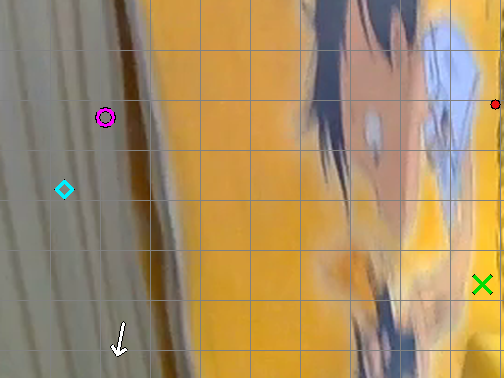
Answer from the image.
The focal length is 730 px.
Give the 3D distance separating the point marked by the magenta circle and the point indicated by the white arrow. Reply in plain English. Straight-line distance, the point marked by the magenta circle to the point indicated by the white arrow: 2.0 centimetres.
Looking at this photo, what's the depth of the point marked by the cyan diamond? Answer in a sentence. The distance between the camera and the point marked by the cyan diamond comes out to 5.7 centimetres.
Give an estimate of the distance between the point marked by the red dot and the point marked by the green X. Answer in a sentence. distance from the point marked by the red dot to the point marked by the green X is roughly 4.1 centimetres
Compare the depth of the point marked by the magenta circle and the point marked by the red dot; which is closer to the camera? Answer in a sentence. In the comparison between the point marked by the magenta circle and the point marked by the red dot, the closer to the camera is the point marked by the magenta circle.
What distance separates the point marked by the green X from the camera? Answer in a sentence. The estimated depth of the point marked by the green X from the camera is 16.8 centimetres.
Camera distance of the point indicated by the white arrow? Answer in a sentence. In this image, the depth of the point indicated by the white arrow is roughly 6.2 centimetres.
